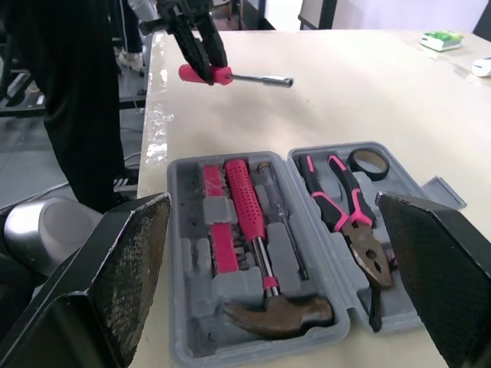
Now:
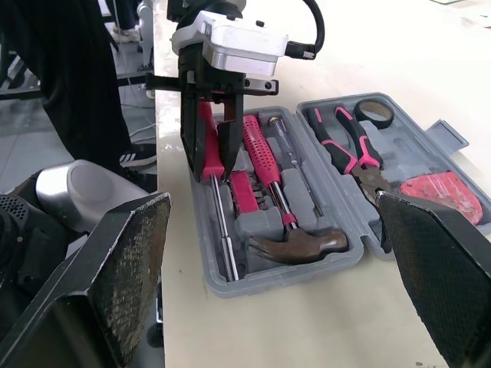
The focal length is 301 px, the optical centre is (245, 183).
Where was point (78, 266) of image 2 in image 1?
on the gripper
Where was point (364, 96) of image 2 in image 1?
[359, 145]
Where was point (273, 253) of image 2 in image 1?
[249, 324]
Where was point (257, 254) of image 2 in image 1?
[232, 322]
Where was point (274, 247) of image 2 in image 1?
[250, 317]
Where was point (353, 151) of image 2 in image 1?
[345, 205]
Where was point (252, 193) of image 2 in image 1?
[233, 249]
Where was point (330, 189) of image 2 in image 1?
[317, 250]
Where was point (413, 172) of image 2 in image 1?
hidden
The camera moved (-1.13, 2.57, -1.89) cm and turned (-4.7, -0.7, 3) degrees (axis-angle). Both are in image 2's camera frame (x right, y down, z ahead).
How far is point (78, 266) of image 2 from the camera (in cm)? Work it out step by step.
Match in image 1: it moves with the camera, so can't triangulate
Depth ≈ 5.9 cm
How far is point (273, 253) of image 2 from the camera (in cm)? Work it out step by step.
Match in image 1: (249, 324)
Lens distortion: small
With the camera's turn undone = (249, 324) rotated by (4.7, 0.7, -3) degrees = (259, 295)
Disparity in y = 295 - 253 = 42 px
Pixels from centre = 295 - 183 = 112 px
Depth = (focal length · move down - pixels from centre · move ahead) / disparity = (301 · 2.57 - 112 · (-1.89)) / 42 = (773.57 - (-211.68)) / 42 = 985.25 / 42 = 23.5 cm
